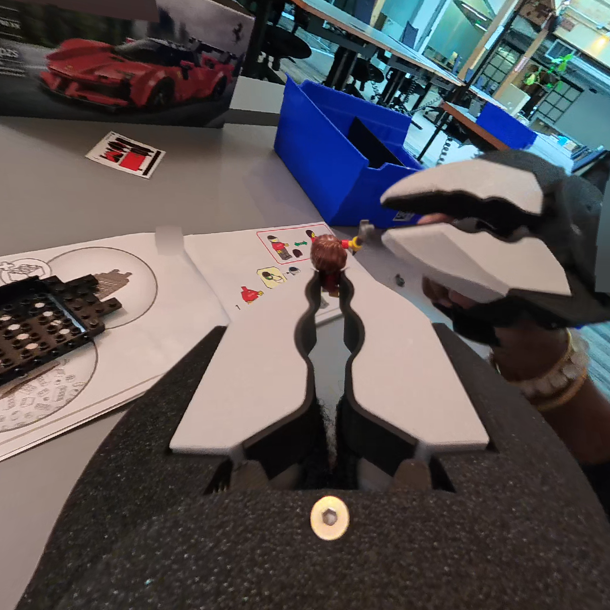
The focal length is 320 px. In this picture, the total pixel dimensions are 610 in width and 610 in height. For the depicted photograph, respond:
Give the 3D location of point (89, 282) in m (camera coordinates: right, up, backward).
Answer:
(-0.140, 0.016, -0.226)

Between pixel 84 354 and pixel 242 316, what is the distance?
15.1 cm

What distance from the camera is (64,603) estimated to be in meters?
0.047

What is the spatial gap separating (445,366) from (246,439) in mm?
50

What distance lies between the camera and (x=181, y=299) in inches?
9.99

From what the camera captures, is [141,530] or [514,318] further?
[514,318]

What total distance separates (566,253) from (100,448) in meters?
0.193

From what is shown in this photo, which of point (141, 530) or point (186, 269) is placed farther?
point (186, 269)

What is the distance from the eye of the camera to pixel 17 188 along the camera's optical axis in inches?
10.25

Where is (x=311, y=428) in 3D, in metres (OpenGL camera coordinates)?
(0.002, -0.028, -0.075)

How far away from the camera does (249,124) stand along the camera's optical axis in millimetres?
524

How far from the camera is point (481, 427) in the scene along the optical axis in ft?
0.212

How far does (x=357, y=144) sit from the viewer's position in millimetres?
532

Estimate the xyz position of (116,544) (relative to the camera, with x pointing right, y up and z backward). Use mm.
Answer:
(-29, -37, -55)

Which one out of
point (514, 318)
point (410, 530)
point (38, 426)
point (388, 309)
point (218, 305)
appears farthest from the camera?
point (218, 305)

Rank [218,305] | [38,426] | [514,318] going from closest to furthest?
[514,318] → [38,426] → [218,305]

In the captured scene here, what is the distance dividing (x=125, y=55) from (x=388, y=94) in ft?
14.388

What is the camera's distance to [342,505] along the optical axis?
52mm

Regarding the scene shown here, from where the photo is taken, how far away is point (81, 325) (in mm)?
211

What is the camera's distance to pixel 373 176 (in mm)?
362

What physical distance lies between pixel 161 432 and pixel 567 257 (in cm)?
18.2

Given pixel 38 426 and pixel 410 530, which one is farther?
pixel 38 426
